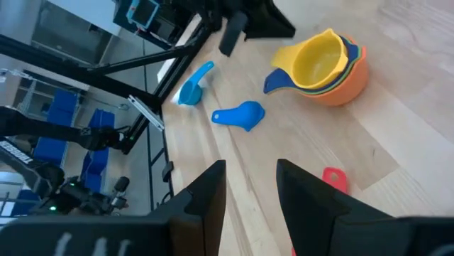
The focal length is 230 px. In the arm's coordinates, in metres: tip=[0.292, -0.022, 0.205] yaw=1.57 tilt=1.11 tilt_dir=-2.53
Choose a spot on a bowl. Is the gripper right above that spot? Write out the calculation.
Bowl: at (313, 60)
Going straight down, the gripper lands at: (395, 208)
Offset right in the image ≈ -0.029 m
Offset up in the image ≈ 0.186 m
Image right, in the arm's axes = (cos(yaw), sin(yaw)) = (cos(1.57), sin(1.57)) = (0.001, 1.000)
Image up, in the arm's axes = (-sin(yaw), cos(yaw)) = (-1.000, 0.001)
Move = offset right × image right + offset up × image up = -0.029 × (0.001, 1.000) + 0.186 × (-1.000, 0.001) = (-0.186, -0.029) m
New position = tip + move = (0.292, -0.022) + (-0.186, -0.029) = (0.106, -0.051) m
Length of the move = √((-0.186)² + (-0.029)²) = 0.188 m
Lined up (within 0.02 m)? 0.188 ≥ 0.02, so no
